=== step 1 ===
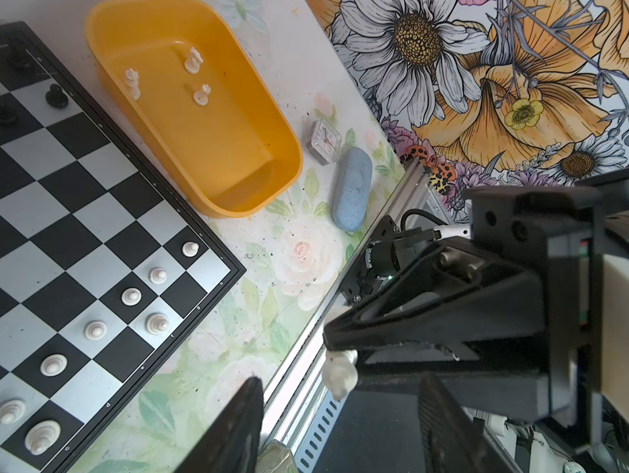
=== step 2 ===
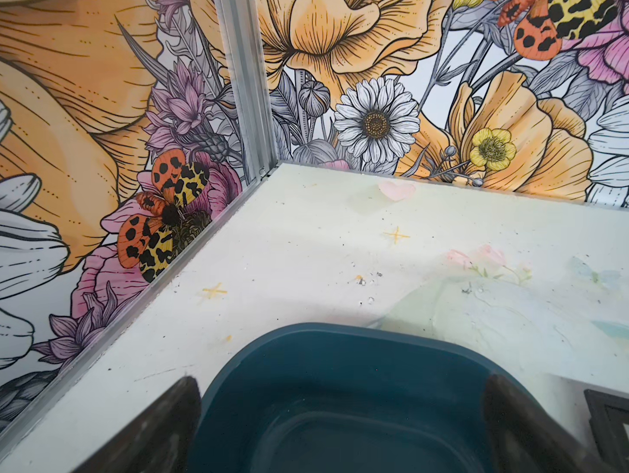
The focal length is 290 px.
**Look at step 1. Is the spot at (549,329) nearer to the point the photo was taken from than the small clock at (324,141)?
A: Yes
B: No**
A

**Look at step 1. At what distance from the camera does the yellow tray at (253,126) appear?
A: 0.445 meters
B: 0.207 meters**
A

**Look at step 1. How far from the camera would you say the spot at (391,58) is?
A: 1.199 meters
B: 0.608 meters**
B

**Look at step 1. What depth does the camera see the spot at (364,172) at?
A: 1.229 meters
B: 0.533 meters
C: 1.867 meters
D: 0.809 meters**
B

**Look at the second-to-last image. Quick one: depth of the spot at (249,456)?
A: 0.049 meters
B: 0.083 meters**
B

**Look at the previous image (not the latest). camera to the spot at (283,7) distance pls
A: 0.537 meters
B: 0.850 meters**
A

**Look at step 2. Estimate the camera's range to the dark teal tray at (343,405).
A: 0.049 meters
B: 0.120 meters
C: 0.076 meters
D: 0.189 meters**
D

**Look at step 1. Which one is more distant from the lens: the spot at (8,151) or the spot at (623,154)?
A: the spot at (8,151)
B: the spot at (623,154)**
B

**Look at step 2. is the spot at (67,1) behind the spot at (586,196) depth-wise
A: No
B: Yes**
A

